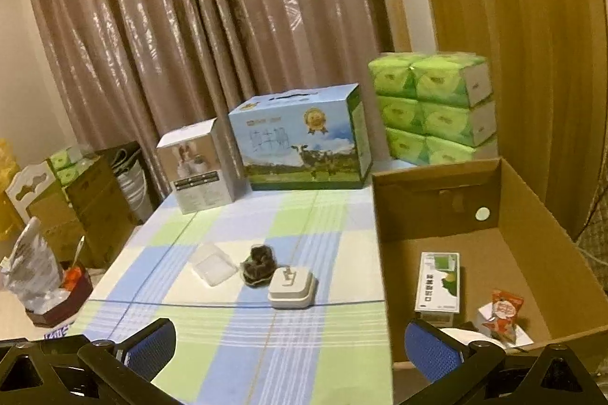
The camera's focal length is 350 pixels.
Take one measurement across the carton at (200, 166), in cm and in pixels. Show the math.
Physical span ≈ 15.8 cm
Endpoints: (166, 176), (230, 158)
Apparent span = √((230 − 166)² + (176 − 158)²) = 66 px
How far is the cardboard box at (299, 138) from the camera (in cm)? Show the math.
Physical span ≈ 22.2 cm
Endpoints: (295, 90), (305, 188)
Apparent span = √((305 − 295)² + (188 − 90)²) = 99 px
Distance from the camera = focal length × physical span / apparent span = 350 × 22.2 / 99 = 78.5 cm
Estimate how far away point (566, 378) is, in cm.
6.1
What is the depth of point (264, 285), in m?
0.569
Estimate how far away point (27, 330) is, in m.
1.069
